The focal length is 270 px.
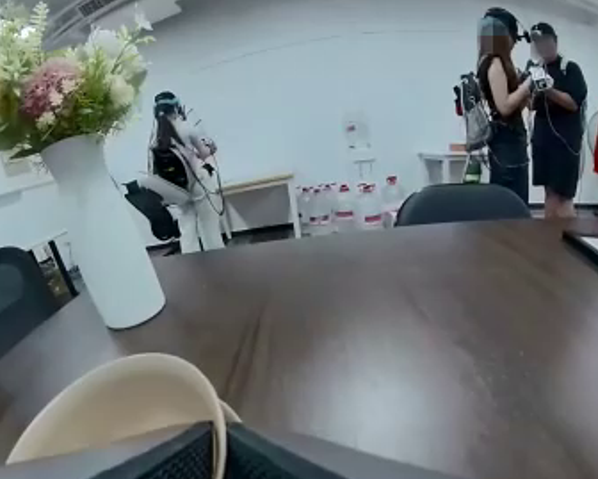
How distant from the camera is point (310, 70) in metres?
2.75

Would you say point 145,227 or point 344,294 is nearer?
point 344,294

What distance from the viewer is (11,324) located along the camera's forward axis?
35.1 centimetres

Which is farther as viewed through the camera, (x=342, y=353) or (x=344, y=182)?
(x=344, y=182)

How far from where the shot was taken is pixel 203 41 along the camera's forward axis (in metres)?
2.61

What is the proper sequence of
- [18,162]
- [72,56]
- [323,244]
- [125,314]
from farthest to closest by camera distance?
[18,162], [323,244], [125,314], [72,56]

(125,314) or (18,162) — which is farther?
(18,162)

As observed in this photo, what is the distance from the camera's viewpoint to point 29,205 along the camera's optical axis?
2321mm

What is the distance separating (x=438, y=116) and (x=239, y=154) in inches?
86.49

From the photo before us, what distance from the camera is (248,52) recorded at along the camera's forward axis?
2678 millimetres

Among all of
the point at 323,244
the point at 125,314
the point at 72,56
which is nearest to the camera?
the point at 72,56

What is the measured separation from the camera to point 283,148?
295.9 cm

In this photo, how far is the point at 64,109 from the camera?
174 millimetres

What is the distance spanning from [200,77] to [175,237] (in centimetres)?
183.4

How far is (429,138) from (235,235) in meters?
2.48

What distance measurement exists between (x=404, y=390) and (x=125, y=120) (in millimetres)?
360

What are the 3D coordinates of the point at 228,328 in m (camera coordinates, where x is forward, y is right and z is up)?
(0.258, -0.070, -0.091)

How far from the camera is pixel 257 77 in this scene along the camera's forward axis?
9.047 feet

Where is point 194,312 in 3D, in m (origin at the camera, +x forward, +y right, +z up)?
(0.295, -0.122, -0.086)

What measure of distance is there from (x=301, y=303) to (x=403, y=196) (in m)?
2.88

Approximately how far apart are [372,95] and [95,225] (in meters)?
3.16

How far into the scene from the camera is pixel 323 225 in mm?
2811

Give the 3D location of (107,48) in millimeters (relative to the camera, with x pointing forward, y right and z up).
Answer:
(220, -186, 218)
